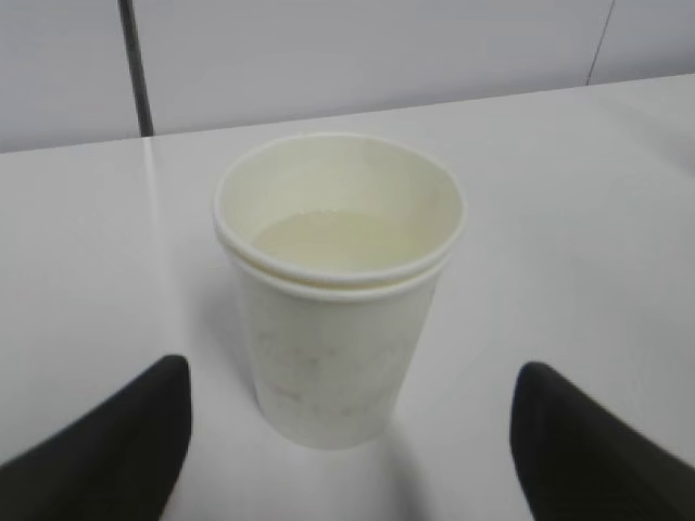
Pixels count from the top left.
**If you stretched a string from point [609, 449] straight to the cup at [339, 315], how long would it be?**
Point [609, 449] and the cup at [339, 315] are 0.062 meters apart.

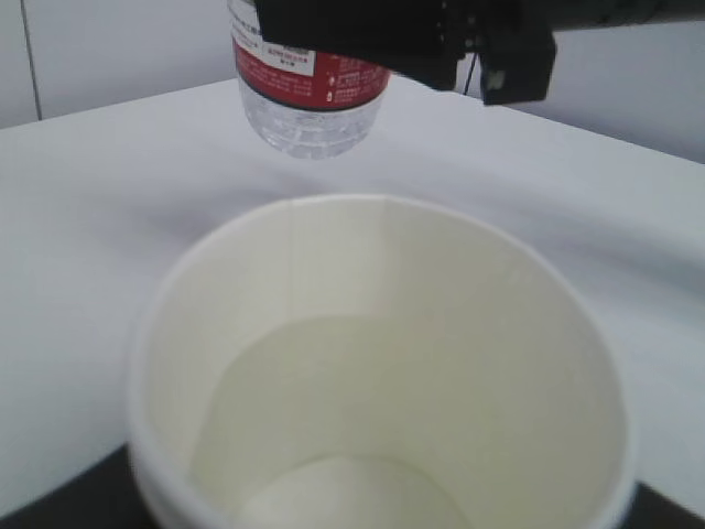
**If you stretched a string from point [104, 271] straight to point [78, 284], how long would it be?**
Point [104, 271] and point [78, 284] are 0.013 meters apart.

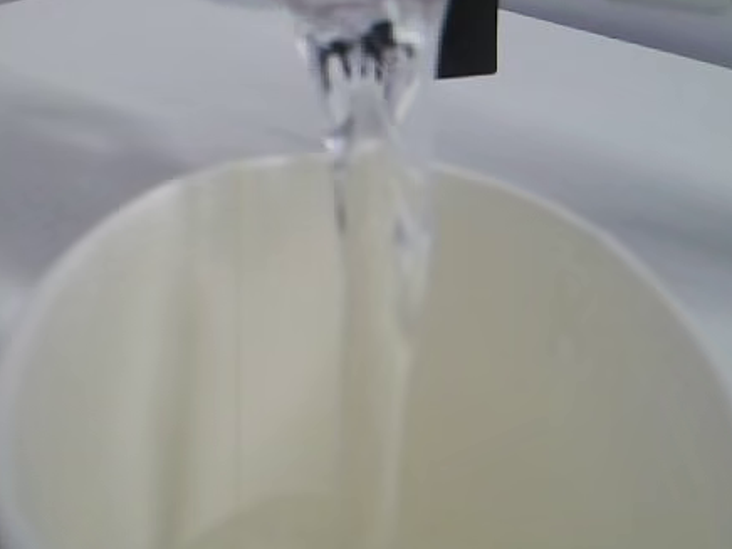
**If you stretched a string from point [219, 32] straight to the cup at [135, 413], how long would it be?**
Point [219, 32] and the cup at [135, 413] are 0.415 meters apart.

